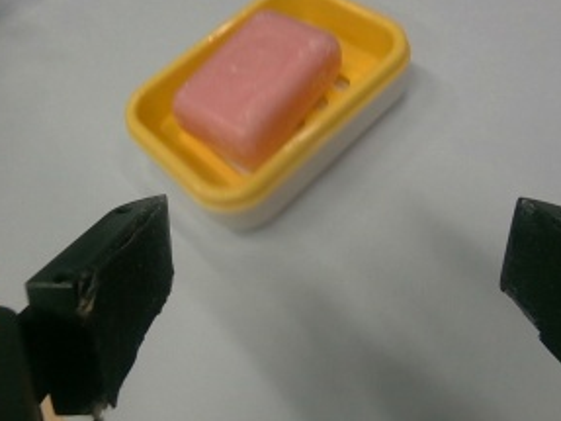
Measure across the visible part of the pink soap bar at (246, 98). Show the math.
True size ≈ 7.6 cm
Endpoints: (207, 143), (312, 27)
Size in the image = √((312 - 207)² + (143 - 27)²) = 156 px
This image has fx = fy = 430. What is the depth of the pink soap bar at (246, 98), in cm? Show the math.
Depth = focal length × true size / size in the image = 430 × 7.6 / 156 = 20.9 cm
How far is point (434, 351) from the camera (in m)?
0.17
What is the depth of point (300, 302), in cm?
18.6
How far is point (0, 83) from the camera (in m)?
0.29
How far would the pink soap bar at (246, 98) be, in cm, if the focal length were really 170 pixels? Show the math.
Depth = focal length × true size / size in the image = 170 × 7.6 / 156 = 8.3 cm
